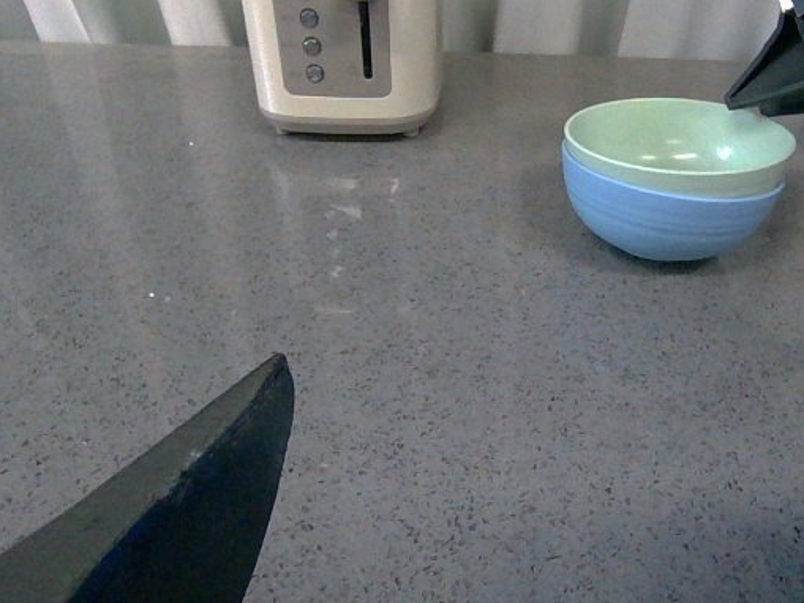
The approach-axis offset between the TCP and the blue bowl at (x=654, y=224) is 22 cm.
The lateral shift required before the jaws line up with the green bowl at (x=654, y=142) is 11 cm right.
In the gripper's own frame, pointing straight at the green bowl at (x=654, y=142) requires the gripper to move down.
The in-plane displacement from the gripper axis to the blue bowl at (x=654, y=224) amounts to 8 cm right and 9 cm down.
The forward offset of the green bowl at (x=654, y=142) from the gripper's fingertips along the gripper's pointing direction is 34 cm.
